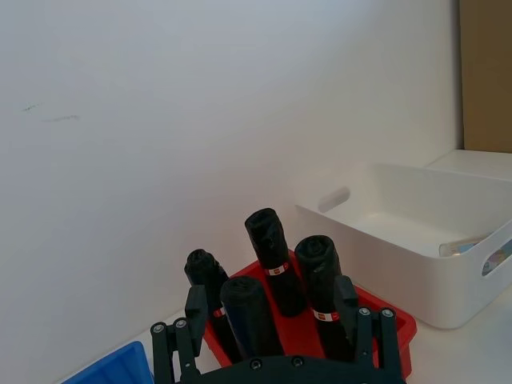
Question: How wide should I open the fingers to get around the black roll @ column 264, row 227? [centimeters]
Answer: About 4 centimeters.

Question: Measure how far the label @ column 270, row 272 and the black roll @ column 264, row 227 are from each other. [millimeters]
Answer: About 68 millimeters.

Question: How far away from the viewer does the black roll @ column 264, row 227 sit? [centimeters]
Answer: About 39 centimeters.

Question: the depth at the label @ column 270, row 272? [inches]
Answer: About 16 inches.

